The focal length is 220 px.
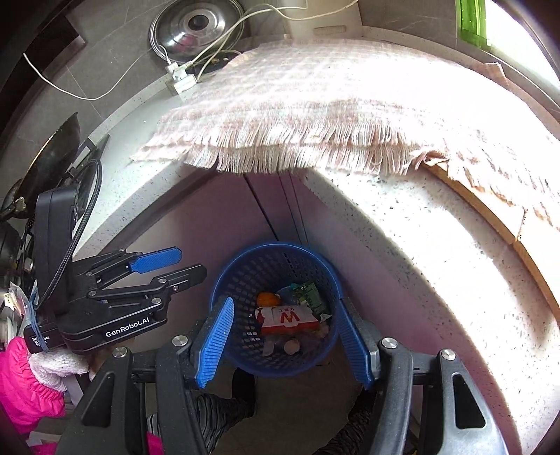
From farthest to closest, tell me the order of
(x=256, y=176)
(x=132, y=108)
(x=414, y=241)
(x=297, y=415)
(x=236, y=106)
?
(x=297, y=415) → (x=132, y=108) → (x=256, y=176) → (x=236, y=106) → (x=414, y=241)

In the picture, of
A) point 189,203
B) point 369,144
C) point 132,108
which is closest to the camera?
point 369,144

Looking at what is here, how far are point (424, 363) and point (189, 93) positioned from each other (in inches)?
21.17

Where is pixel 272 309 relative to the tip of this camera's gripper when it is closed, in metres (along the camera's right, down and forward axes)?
(-0.025, 0.123, 0.364)

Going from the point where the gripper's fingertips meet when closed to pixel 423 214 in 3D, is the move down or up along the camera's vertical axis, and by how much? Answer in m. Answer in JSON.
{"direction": "up", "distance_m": 0.055}

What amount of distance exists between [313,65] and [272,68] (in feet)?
0.23

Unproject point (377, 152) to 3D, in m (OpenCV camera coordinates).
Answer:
(0.071, -0.068, 0.140)

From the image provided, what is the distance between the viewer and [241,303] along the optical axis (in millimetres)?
493

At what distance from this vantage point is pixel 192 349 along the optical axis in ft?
0.22

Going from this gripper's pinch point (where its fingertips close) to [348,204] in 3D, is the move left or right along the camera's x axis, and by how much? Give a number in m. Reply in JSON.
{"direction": "right", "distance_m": 0.043}

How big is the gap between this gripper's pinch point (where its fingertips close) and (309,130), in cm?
14.2

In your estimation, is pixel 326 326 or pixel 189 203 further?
pixel 326 326

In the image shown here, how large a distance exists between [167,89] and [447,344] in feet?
2.60

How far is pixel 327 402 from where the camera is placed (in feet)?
2.24

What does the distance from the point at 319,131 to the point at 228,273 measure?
340 millimetres

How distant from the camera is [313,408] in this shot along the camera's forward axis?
0.68 meters

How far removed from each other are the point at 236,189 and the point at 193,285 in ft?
0.63

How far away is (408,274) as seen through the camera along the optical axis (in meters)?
0.11

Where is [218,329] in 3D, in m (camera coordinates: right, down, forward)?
(-0.028, 0.038, 0.086)

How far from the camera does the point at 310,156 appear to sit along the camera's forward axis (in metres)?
0.16

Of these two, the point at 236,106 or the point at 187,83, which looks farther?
the point at 187,83

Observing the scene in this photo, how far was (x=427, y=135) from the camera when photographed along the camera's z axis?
12.3cm

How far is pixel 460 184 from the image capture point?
0.341 feet

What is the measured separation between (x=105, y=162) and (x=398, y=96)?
1.659 ft

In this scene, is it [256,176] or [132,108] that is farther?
[132,108]

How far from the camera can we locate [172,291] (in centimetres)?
14.9

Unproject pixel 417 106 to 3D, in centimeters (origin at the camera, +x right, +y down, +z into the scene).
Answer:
(12.3, -12.3, 13.7)
